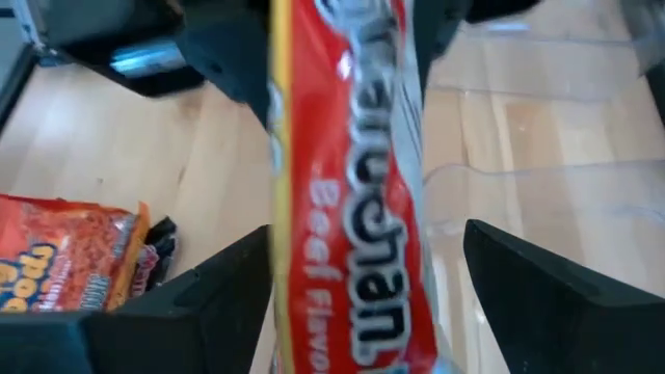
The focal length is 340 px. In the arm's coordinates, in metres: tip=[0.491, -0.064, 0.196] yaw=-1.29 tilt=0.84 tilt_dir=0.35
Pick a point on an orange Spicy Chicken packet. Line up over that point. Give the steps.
Orange Spicy Chicken packet: pixel (70, 242)
Where the gripper would land: (360, 317)
Gap right in the image ≈ -0.218 m
Gap up in the image ≈ 0.045 m
Image right, in the arm's axes = (cos(yaw), sin(yaw)) = (cos(-1.29), sin(-1.29)) = (0.277, -0.961)
Image up, in the arm's axes = (-sin(yaw), cos(yaw)) = (0.961, 0.277)
Move = gap right × image right + gap up × image up = -0.218 × (0.277, -0.961) + 0.045 × (0.961, 0.277) = (-0.017, 0.222) m
Target = tip + move = (0.491, -0.064) + (-0.017, 0.222) = (0.474, 0.158) m
Distance to move = √((-0.017)² + 0.222²) = 0.223 m
Already lined up (within 0.02 m)? 0.223 ≥ 0.02, so no
